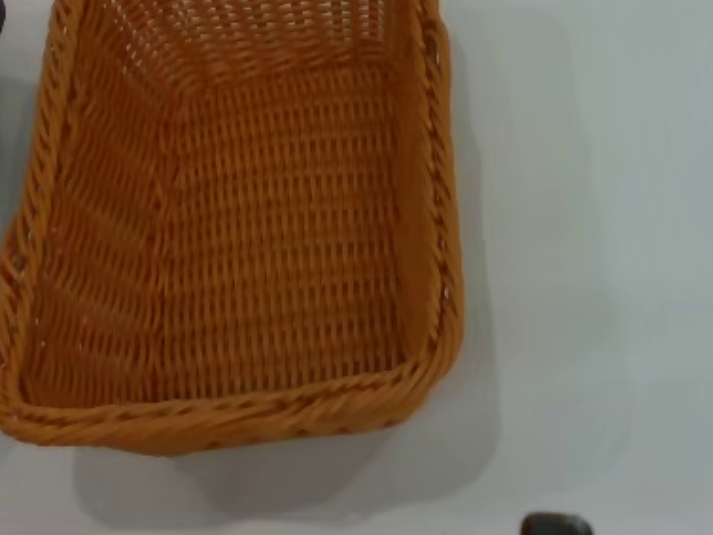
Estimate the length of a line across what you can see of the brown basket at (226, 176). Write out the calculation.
True span ~ 18.6 cm
Edges: (25, 174), (454, 174)
Span in the image = 454 - 25 = 429 px
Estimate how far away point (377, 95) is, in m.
0.59
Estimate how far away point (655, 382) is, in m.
0.50
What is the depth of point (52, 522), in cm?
50.2
